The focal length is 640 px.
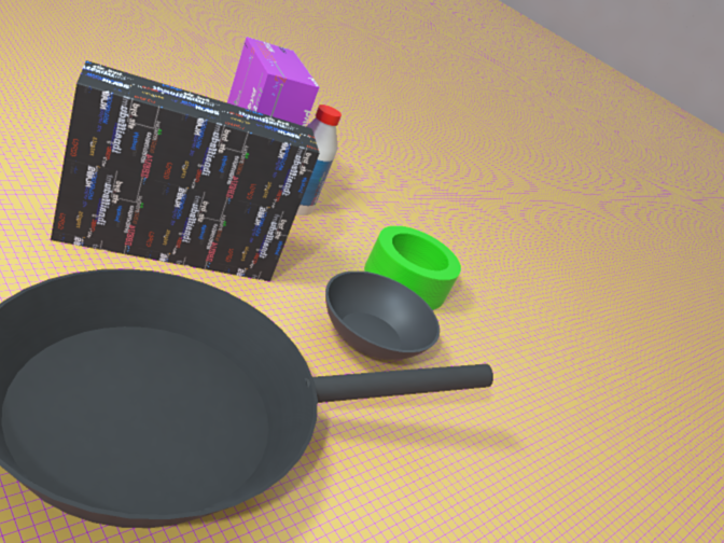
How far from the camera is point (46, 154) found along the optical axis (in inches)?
28.71

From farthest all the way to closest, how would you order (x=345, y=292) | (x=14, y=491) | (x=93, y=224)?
(x=345, y=292) → (x=93, y=224) → (x=14, y=491)

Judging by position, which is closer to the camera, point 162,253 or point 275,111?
point 162,253

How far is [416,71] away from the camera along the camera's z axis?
1.74 m

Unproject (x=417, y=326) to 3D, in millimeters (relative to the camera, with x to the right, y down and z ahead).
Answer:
(61, 60, 692)

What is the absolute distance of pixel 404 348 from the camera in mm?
672

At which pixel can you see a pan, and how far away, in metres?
(152, 395), 0.505 metres

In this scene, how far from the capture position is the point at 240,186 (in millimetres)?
617

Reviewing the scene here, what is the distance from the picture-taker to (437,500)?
529 mm

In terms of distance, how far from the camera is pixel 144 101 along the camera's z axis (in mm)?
555

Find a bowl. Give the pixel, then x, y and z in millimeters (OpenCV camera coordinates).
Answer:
(380, 316), at (21, 49, 707)

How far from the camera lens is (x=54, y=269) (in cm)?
58.5

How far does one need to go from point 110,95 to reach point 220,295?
0.619ft

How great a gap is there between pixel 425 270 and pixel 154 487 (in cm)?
39.3

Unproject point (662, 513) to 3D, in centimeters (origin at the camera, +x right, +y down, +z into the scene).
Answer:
(29.9, 24.2, 62.1)

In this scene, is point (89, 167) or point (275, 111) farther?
point (275, 111)

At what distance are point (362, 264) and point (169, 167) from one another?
280 mm

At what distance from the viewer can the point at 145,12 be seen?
1.25 m

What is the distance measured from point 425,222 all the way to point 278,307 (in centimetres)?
37.1

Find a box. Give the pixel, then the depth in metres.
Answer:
(179, 176), 0.599 metres
